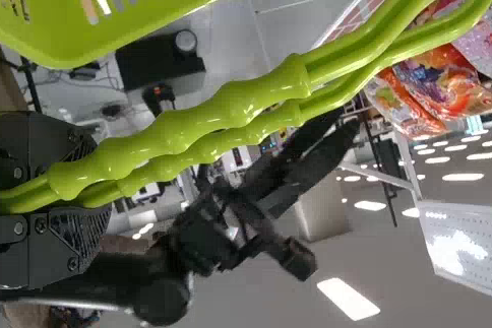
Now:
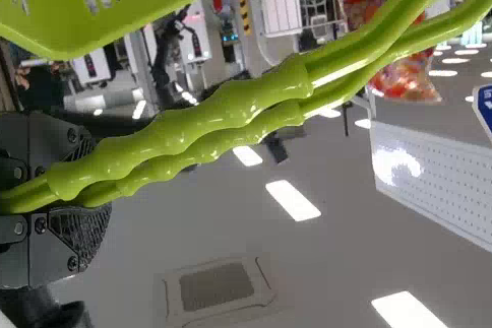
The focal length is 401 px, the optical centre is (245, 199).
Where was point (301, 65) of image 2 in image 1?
moved
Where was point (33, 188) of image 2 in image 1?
on the gripper
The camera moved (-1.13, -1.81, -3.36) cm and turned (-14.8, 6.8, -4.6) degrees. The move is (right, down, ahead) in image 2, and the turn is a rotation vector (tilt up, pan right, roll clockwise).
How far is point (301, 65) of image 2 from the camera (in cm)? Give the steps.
Same point in image 1: it moved, so can't triangulate
Depth ≈ 11.5 cm
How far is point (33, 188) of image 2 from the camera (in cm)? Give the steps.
Same point in image 1: it moves with the camera, so can't triangulate
Depth ≈ 14.3 cm
